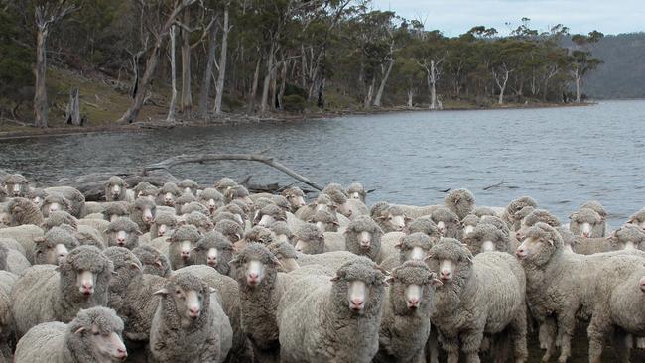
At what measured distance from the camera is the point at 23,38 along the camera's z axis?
4700cm

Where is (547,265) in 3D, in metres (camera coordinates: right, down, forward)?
(2.34, 0.87, 8.28)

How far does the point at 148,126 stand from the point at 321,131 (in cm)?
1136

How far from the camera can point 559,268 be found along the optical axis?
8.30 meters

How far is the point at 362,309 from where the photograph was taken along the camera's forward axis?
6.14m

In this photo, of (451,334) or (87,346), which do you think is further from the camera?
(451,334)

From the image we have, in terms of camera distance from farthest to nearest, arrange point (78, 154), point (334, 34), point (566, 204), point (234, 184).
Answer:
point (334, 34) > point (78, 154) > point (566, 204) > point (234, 184)

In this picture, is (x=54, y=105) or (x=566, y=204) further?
(x=54, y=105)

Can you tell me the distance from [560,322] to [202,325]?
378cm

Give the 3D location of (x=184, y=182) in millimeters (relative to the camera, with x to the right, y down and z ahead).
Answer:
(-2768, 30, 15883)

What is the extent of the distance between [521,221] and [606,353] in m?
2.79

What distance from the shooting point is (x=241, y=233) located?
31.6 ft

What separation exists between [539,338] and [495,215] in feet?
9.92

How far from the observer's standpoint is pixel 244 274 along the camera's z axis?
7.32 meters

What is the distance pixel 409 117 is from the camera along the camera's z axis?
76750 mm

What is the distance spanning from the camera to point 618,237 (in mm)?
9336

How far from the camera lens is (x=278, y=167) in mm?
20922

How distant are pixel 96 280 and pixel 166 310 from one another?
71 centimetres

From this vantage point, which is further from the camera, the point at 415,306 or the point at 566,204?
the point at 566,204

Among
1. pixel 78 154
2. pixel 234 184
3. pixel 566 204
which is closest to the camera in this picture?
pixel 234 184

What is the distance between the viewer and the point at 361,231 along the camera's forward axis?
966 centimetres

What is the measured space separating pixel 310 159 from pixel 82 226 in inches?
949

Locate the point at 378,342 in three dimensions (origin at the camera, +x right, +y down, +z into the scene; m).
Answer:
(0.47, 1.36, 6.71)
